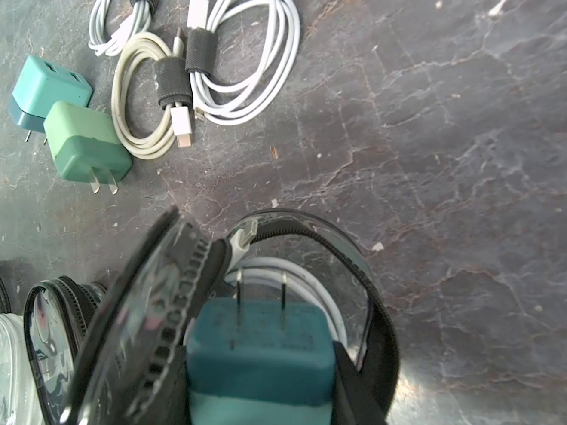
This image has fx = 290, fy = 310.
### Which way should the wrist camera pan, left or right, to push the lighter teal charger located at 49,85 out of the image soonest?
A: left
B: right
B

### Suppose I rotate this shot 90° clockwise to make it portrait. Will the sage-green charger located at 84,148 sit lower or higher in the frame than the deep teal charger located at 260,358?
A: higher
B: lower
A

### After rotating the image a quarter turn to the right, would the lighter teal charger located at 49,85 sit below or above the deep teal charger located at 260,358?
A: below
B: above
B

### Seen from the camera, to align the gripper with the sage-green charger located at 84,148, should I move the gripper left or right?
A: right
B: left
B

